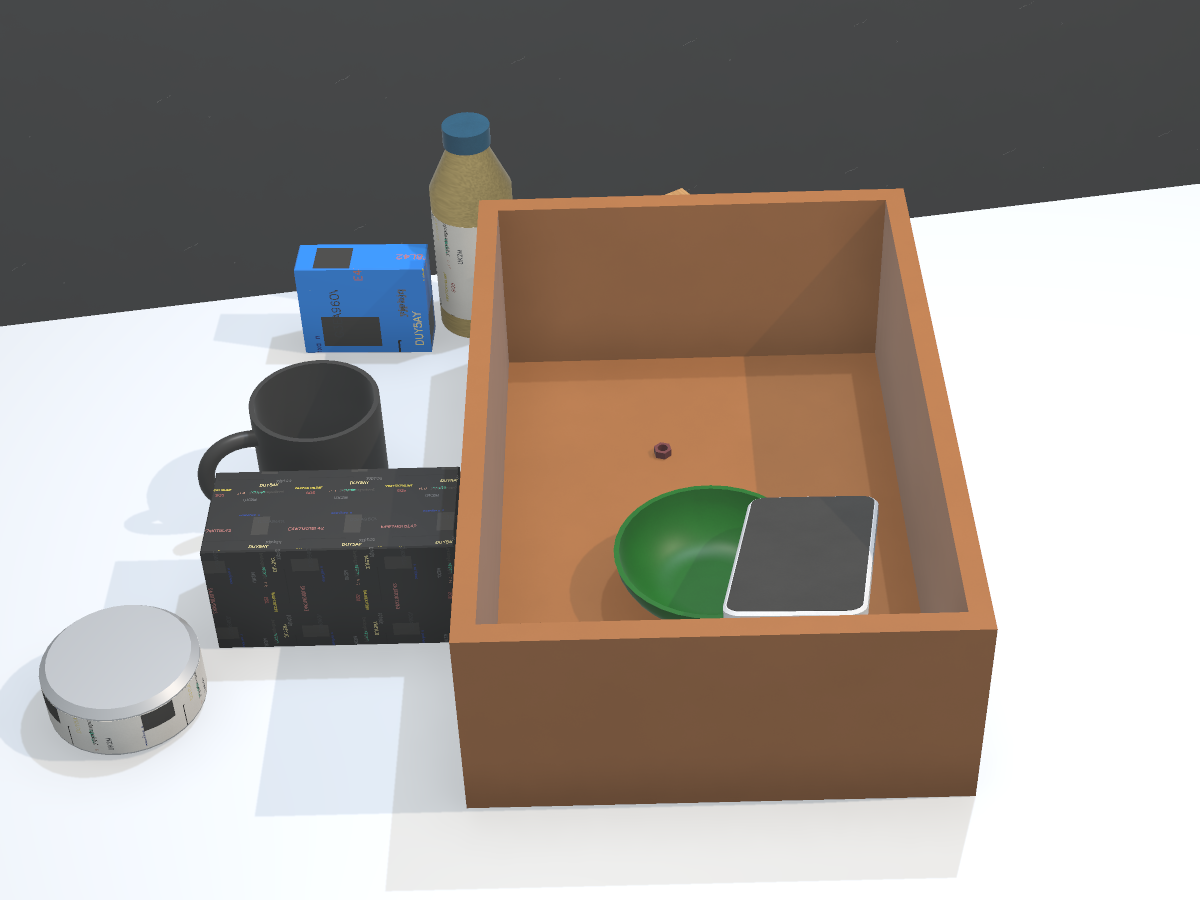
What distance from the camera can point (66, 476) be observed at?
1.28m

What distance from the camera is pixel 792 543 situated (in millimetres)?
1121

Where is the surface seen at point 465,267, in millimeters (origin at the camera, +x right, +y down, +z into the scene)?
(-86, -117, 1339)

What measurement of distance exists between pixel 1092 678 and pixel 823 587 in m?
0.17

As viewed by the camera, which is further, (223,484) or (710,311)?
(710,311)

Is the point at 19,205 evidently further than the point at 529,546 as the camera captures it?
Yes

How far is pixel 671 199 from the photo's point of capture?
1279 millimetres

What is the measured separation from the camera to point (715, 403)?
4.305ft

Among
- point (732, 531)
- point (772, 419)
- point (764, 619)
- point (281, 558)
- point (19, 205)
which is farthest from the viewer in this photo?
point (19, 205)

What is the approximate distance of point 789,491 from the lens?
1.25 m

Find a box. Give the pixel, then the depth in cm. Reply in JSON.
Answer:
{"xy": [331, 556], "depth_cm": 111.9}

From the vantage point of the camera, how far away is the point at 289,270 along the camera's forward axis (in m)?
1.79

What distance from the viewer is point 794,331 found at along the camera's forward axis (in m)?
1.34

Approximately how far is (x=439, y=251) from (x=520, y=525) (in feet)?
0.70

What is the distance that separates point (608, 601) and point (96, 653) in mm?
281

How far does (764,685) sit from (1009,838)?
0.15 meters

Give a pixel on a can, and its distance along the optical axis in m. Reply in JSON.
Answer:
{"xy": [123, 679], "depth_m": 1.099}

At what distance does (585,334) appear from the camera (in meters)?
1.34

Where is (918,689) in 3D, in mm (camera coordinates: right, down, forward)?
(155, 116, 1016)
